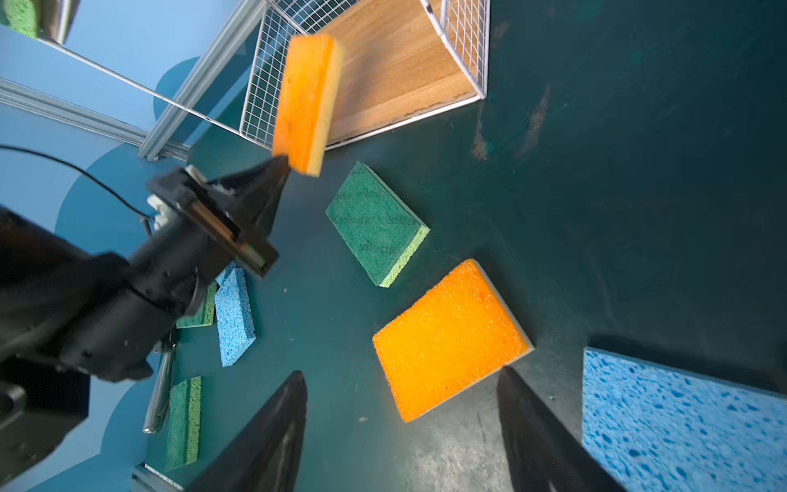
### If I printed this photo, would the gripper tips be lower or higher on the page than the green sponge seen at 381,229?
In the photo, the gripper tips appear lower than the green sponge seen at 381,229.

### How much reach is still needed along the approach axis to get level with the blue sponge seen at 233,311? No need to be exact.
Approximately 27 centimeters.

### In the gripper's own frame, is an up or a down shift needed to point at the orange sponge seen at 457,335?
Down.

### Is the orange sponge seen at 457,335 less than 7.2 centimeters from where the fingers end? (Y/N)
N.

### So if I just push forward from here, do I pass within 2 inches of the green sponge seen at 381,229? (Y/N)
Y.

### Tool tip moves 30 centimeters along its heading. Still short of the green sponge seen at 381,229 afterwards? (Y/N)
N.

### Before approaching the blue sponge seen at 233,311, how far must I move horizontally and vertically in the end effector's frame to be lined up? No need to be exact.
Move 25 centimeters to the left and 21 centimeters down.

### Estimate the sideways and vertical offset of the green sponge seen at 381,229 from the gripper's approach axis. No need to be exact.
1 centimeter to the left / 3 centimeters down.

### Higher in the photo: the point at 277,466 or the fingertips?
The fingertips are higher in the photo.

